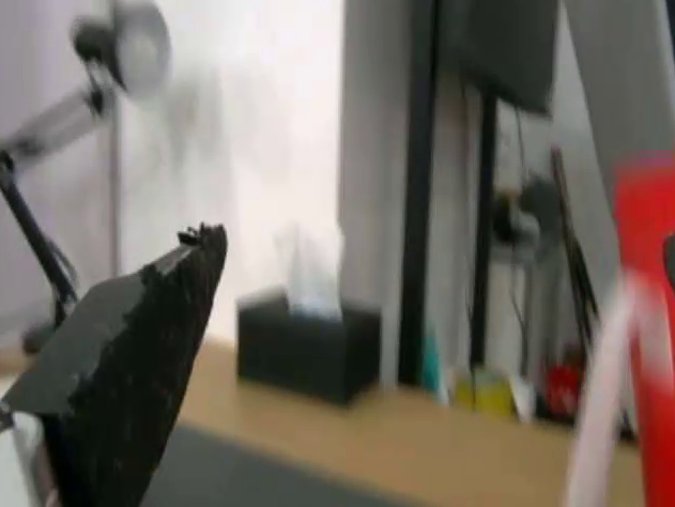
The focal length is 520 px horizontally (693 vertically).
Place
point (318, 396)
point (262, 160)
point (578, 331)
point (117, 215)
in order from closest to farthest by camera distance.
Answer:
point (318, 396)
point (262, 160)
point (117, 215)
point (578, 331)

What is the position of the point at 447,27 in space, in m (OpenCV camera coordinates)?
(0.200, -0.303, 0.913)

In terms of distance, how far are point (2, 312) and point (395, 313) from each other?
0.91 meters

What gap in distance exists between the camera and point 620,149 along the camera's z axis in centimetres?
162.9

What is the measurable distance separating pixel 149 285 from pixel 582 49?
188.5 centimetres

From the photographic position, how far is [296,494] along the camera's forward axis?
23.02 inches

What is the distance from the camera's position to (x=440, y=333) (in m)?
1.26

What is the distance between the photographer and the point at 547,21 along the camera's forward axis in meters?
1.34

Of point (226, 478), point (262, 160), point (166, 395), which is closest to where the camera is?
point (166, 395)

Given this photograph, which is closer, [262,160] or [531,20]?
[262,160]

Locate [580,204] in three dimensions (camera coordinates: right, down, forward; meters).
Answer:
(1.320, -0.195, 2.682)

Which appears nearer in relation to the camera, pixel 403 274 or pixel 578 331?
pixel 403 274

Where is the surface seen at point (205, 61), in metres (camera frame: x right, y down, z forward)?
(-0.243, -0.272, 1.020)

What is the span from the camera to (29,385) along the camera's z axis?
8.2 centimetres

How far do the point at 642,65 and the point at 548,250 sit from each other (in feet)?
3.12

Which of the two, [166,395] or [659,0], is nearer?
[166,395]

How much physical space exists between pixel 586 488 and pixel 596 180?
275.4 cm

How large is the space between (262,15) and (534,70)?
2.333ft

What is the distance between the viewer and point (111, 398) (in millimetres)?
87

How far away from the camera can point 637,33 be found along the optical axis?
1.38m

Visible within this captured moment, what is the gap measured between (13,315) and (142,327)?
1374mm

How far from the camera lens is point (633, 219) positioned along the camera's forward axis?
194 millimetres

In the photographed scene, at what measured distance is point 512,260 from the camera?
183.6 cm
